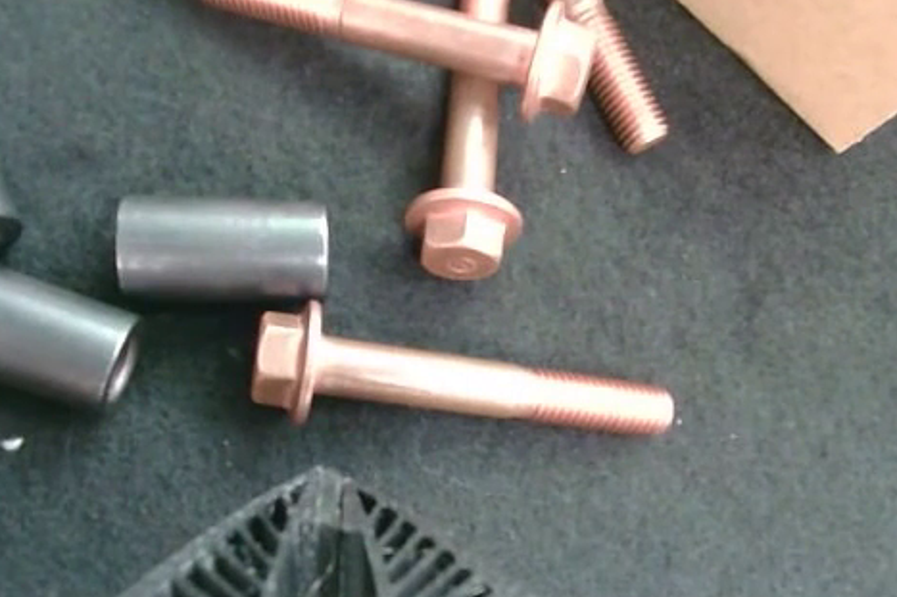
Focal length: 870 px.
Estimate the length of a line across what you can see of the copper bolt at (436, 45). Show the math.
Real size ≈ 6.7 cm
Opposite edges: (248, 17), (588, 68)
Apparent size = √((588 − 248)² + (68 − 17)²) = 344 px
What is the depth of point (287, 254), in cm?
14.8
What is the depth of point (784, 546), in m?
0.165
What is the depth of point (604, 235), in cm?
17.5
